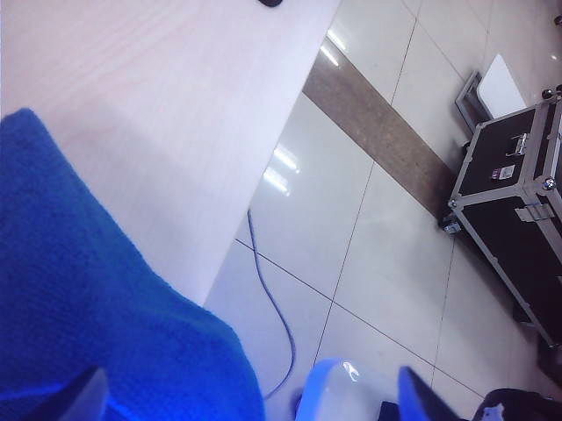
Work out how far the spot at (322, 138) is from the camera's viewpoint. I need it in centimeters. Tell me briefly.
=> Relative to the camera, the spot at (322, 138) sits at a depth of 150.0 centimeters.
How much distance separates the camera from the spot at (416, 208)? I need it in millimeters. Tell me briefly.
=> The spot at (416, 208) sits 1788 millimeters from the camera.
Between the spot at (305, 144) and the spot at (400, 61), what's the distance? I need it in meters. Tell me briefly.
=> distance from the spot at (305, 144) to the spot at (400, 61) is roughly 0.835 meters
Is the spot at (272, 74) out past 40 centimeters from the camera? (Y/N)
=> N.
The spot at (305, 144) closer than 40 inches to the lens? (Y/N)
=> N.
